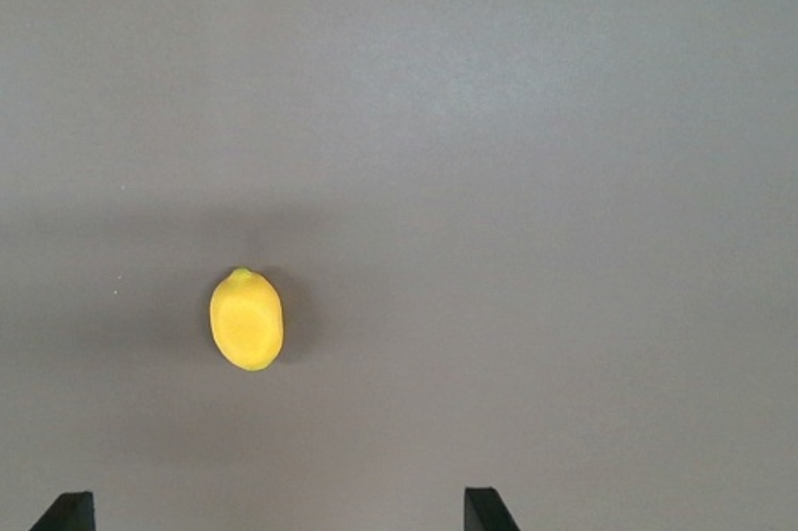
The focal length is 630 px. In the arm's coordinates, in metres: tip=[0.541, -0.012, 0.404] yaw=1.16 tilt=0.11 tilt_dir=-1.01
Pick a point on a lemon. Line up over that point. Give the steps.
Lemon: at (246, 326)
Where the gripper would land: (332, 246)
Error right in the picture ≈ -0.071 m
Error up in the picture ≈ -0.059 m
Picture right, in the arm's axes = (cos(yaw), sin(yaw)) = (cos(1.16), sin(1.16)) = (0.399, 0.917)
Picture up, in the arm's axes = (-sin(yaw), cos(yaw)) = (-0.917, 0.399)
Move = error right × picture right + error up × picture up = -0.071 × (0.399, 0.917) + (-0.059) × (-0.917, 0.399) = (0.026, -0.089) m
Goal = tip + move = (0.541, -0.012) + (0.026, -0.089) = (0.567, -0.101) m
Length of the move = √(0.026² + (-0.089)²) = 0.093 m
Lined up to begin with (within 0.02 m)? 0.093 ≥ 0.02, so no
